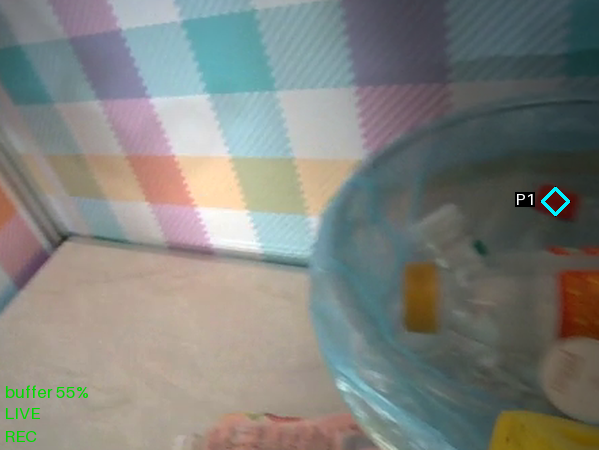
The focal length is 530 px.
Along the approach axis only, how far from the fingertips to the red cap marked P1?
around 29.6 cm
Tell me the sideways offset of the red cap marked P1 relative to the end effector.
24.0 cm right
